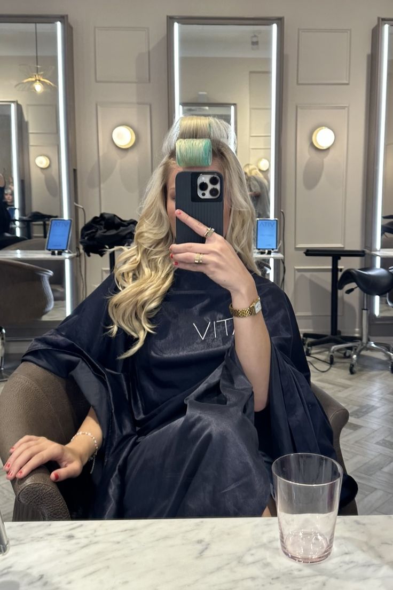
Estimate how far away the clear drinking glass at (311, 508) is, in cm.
64.3
